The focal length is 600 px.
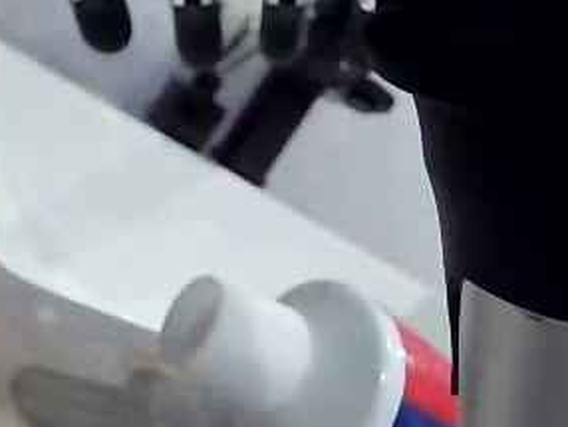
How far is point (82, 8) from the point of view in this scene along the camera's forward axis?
173 mm

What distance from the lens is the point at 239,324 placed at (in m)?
0.12

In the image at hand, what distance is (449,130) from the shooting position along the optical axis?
2.30 inches

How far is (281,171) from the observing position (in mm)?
615

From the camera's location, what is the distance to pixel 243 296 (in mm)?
119

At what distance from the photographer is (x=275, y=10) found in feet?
0.57

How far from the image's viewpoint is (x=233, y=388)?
11.3 cm
